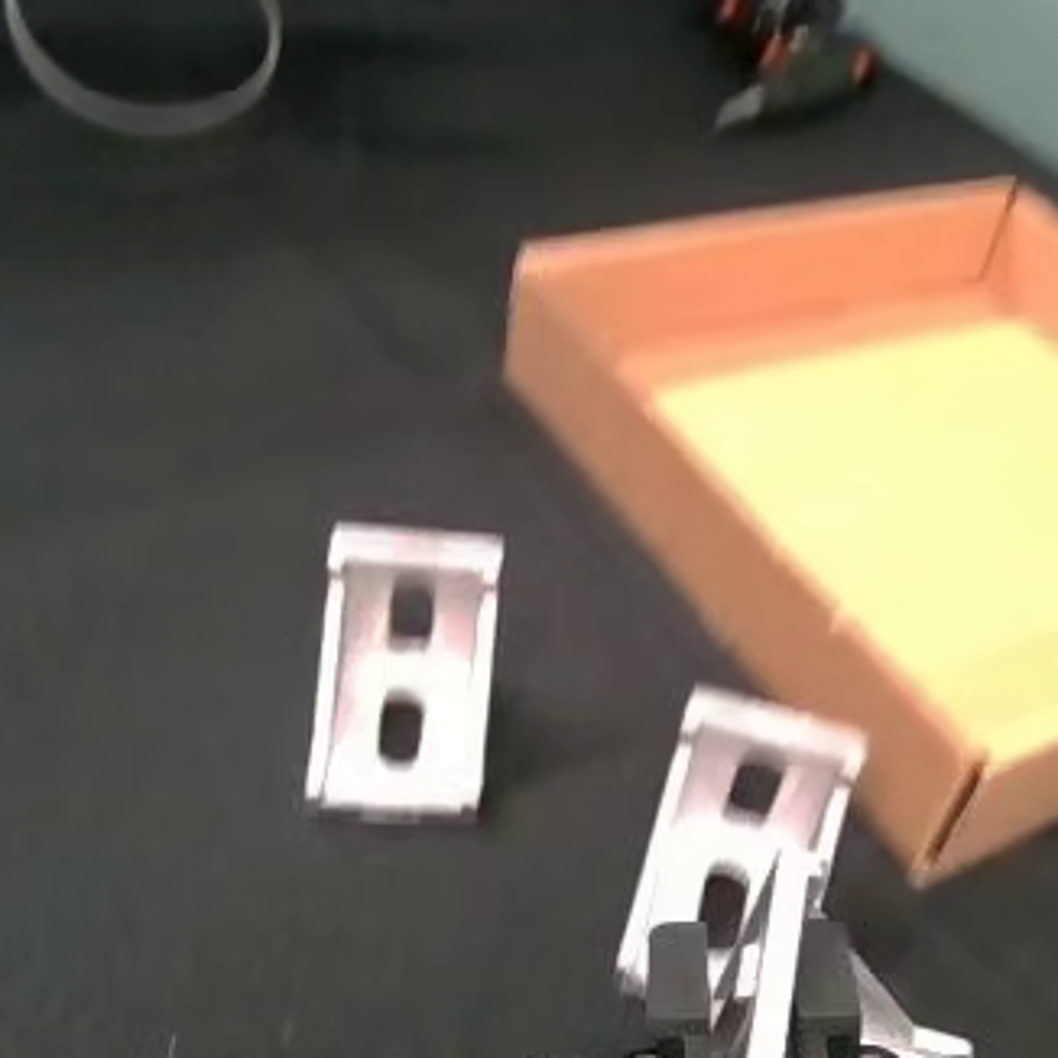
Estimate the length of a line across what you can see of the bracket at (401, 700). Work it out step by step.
True span ~ 6.0 cm
Edge pixels: (390, 820), (418, 530)
Apparent span = sqrt((418 - 390)**2 + (820 - 530)**2) = 291 px
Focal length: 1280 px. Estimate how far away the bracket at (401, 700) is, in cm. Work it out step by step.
Depth = focal length * true span / apparent span = 1280 * 6.0 / 291 = 26.4 cm
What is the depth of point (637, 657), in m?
0.310
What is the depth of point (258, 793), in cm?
26.2
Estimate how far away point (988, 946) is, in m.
0.267
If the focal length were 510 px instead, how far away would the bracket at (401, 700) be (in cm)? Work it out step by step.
Depth = focal length * true span / apparent span = 510 * 6.0 / 291 = 10.5 cm
